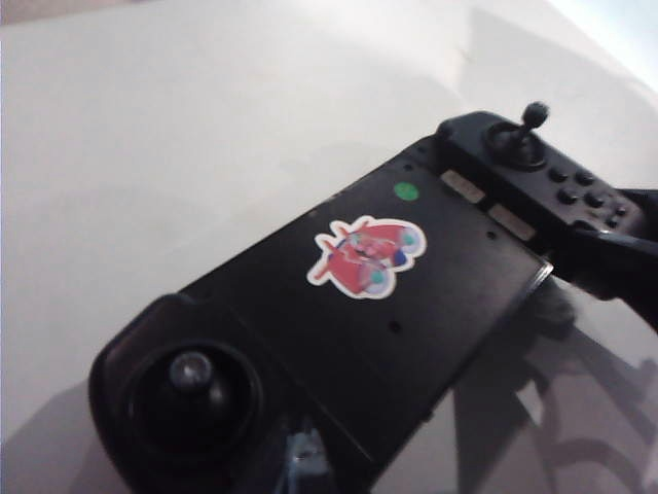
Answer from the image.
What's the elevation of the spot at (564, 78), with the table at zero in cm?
Relative to the table, the height of the spot at (564, 78) is 0.0 cm.
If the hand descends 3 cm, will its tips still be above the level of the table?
Yes
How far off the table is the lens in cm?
The lens's height over the table is 15.9 cm.
